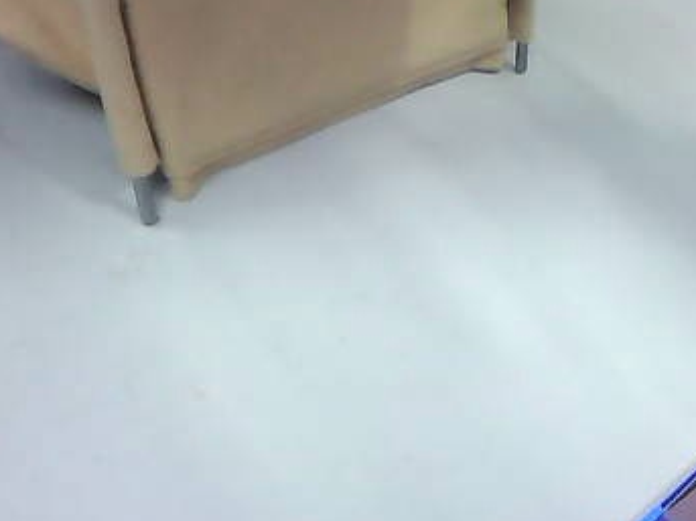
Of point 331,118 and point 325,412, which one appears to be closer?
point 325,412

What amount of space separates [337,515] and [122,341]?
0.077 meters

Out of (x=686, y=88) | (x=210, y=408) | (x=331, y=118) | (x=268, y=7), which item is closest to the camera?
(x=210, y=408)

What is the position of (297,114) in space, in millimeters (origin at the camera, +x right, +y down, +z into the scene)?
(-18, -52, 326)

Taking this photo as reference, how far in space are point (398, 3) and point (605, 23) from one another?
164 millimetres

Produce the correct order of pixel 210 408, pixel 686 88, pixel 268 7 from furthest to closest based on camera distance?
1. pixel 686 88
2. pixel 268 7
3. pixel 210 408

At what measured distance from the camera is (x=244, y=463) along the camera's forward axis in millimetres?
247

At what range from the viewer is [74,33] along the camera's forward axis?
278 mm

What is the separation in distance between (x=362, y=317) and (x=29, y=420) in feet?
0.323

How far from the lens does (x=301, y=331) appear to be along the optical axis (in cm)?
28.0

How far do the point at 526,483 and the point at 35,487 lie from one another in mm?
129

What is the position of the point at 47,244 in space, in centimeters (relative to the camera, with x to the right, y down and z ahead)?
(-8.7, -0.5, 27.9)

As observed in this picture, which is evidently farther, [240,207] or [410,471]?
[240,207]

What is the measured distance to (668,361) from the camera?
306 mm

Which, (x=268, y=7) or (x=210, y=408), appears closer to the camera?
(x=210, y=408)

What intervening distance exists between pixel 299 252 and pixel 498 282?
0.069 m

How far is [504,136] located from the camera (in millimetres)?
367

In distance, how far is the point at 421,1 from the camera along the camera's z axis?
33.3 cm

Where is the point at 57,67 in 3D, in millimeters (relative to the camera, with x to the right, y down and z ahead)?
(-87, -59, 289)

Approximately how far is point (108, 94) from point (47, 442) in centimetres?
9.7

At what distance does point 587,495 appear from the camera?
10.35 inches

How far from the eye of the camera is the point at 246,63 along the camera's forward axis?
299 mm

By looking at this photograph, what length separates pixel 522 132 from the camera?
372 millimetres
